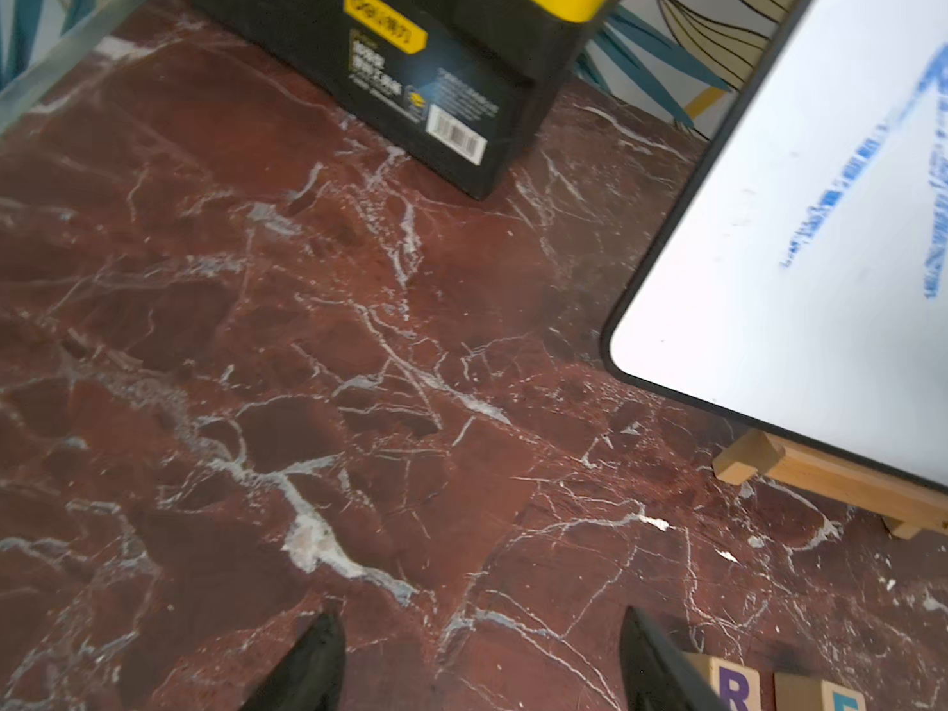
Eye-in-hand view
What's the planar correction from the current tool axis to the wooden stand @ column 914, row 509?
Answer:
26.5 centimetres to the right; 9.6 centimetres down
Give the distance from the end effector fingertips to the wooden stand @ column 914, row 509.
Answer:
31.4 centimetres
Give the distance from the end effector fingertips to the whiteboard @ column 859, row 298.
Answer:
23.1 centimetres
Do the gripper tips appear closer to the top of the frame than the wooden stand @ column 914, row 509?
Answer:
no
